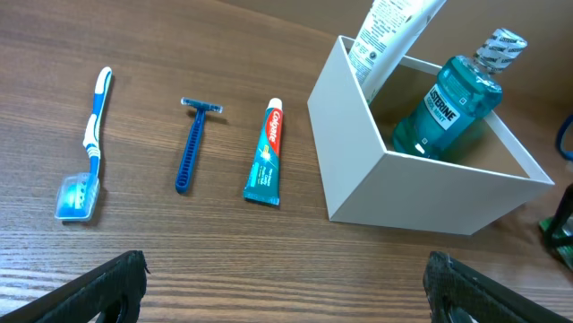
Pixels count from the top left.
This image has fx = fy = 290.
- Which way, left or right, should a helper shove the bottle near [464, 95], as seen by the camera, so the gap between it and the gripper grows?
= right
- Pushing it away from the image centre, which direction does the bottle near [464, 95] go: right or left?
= right
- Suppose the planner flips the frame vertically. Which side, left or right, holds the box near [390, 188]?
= right
